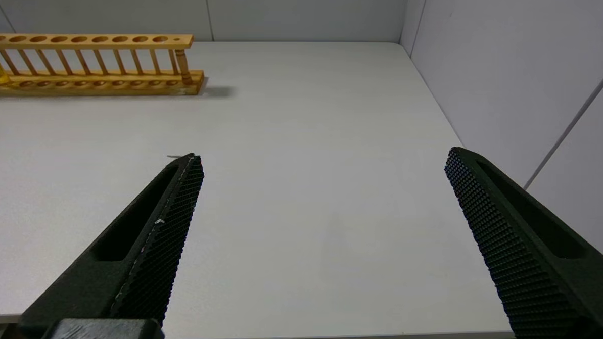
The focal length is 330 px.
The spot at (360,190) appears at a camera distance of forty-one centimetres.
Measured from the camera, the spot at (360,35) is seventy-eight centimetres away.
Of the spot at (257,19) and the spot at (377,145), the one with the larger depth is the spot at (257,19).
